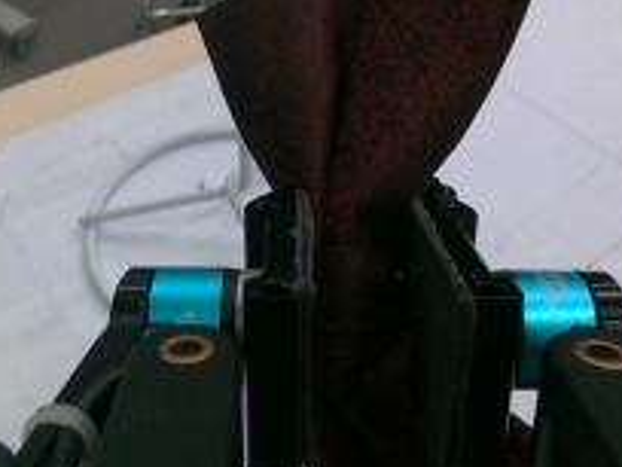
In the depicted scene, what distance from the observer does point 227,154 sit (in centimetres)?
35.5

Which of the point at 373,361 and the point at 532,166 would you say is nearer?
the point at 373,361

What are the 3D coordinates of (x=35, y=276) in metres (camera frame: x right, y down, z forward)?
(-0.126, 0.019, 0.297)

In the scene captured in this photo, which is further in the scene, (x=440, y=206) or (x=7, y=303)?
(x=7, y=303)

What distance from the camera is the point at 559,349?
0.229ft

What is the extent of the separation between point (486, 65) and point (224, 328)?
2.01 inches

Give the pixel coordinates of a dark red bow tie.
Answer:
[373, 77]

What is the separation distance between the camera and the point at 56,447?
6.4cm

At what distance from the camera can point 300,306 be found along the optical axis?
2.96 inches

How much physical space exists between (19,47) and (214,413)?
1731 mm

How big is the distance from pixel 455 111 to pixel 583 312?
0.106 feet

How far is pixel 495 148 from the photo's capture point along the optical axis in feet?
1.205

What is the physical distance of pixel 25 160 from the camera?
0.346 m

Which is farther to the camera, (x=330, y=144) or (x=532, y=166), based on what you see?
(x=532, y=166)

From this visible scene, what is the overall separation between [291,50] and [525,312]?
4.4cm

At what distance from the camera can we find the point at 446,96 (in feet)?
0.299

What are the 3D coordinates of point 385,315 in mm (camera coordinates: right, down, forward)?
(10, 12, 94)

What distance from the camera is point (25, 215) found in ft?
1.052
